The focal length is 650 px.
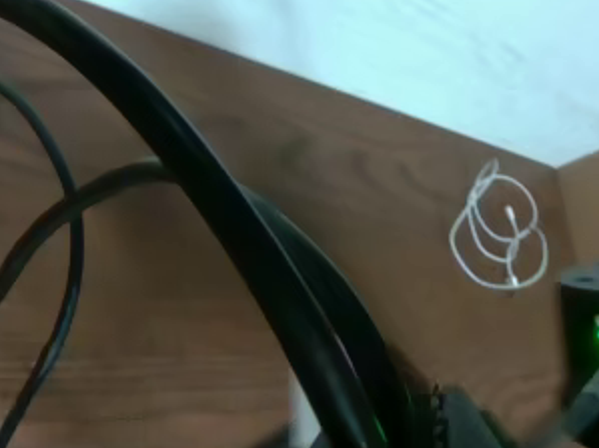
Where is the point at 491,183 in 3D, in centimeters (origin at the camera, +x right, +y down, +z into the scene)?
(25.2, -5.4, 82.5)

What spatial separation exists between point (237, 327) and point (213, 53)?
0.236 m

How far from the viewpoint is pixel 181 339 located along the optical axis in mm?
472

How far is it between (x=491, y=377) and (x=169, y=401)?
1.274ft

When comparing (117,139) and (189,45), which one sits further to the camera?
(189,45)

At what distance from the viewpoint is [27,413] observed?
1.299 feet

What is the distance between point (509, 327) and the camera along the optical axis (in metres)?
0.750

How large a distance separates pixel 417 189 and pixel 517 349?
23.0 centimetres

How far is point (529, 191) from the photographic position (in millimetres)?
897

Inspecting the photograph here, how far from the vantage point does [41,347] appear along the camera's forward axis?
0.411 meters

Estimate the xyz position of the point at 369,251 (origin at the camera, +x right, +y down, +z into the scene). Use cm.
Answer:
(6.9, 2.6, 62.7)

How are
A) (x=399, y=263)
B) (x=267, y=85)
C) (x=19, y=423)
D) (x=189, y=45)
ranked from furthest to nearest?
1. (x=399, y=263)
2. (x=267, y=85)
3. (x=189, y=45)
4. (x=19, y=423)

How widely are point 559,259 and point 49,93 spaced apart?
27.83 inches

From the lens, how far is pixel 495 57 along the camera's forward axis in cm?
63.7

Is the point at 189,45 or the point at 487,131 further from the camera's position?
the point at 487,131

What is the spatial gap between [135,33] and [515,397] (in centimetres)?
54.1

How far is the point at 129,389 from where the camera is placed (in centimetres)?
43.8

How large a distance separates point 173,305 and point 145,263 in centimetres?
3.5

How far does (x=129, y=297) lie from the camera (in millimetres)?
456

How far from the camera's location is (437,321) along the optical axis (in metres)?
0.664

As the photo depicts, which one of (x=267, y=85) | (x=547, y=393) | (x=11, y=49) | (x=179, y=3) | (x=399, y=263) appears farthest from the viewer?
(x=547, y=393)

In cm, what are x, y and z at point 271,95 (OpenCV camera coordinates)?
(-2.3, -11.9, 60.3)

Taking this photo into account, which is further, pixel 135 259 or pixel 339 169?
pixel 339 169
